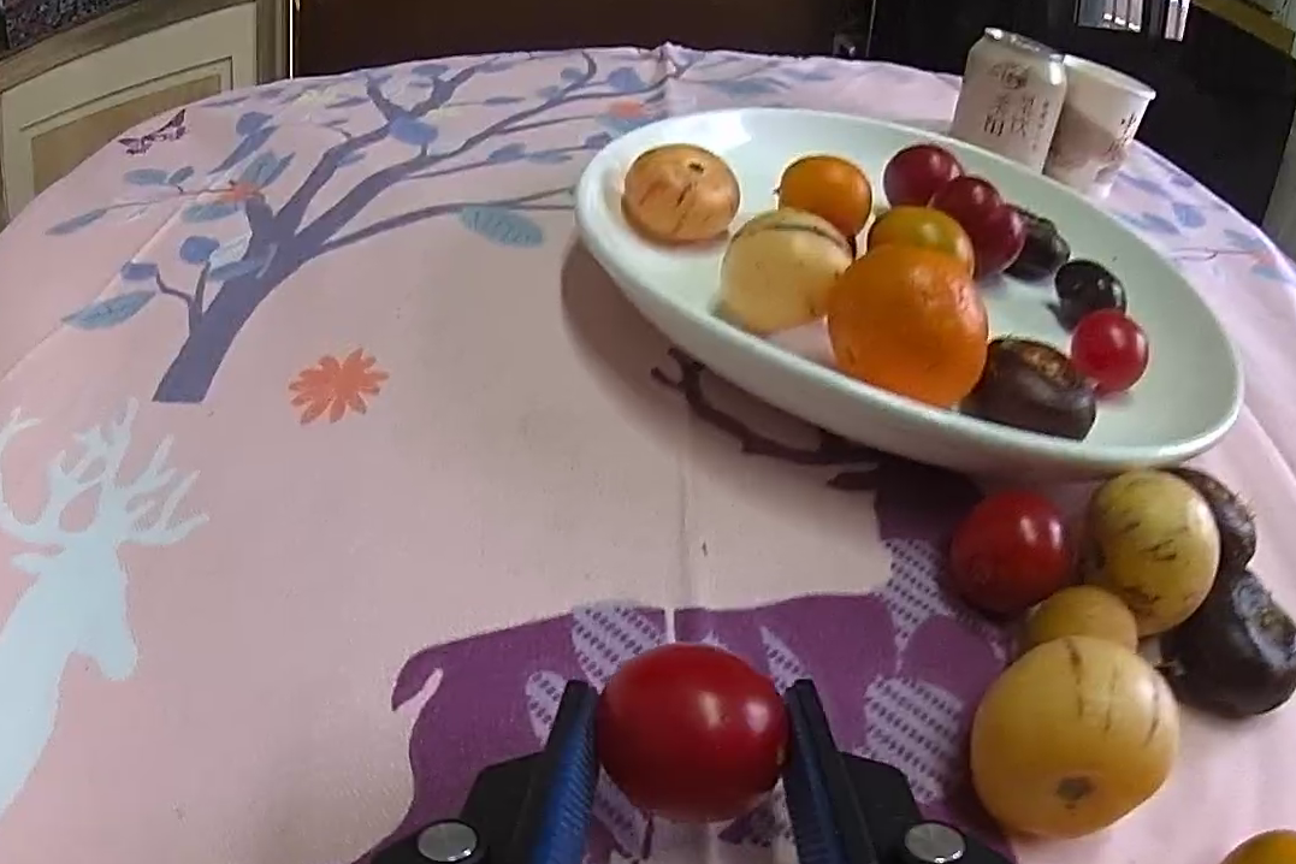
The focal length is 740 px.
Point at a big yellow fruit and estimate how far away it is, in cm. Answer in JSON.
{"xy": [1075, 737], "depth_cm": 11.4}
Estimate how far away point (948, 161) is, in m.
0.281
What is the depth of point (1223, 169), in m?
1.054
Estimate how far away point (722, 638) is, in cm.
16.3
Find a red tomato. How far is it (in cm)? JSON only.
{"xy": [694, 731], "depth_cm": 10.8}
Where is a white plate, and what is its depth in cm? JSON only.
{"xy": [1182, 404], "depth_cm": 21.7}
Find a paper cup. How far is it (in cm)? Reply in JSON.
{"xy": [1102, 112], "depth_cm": 36.2}
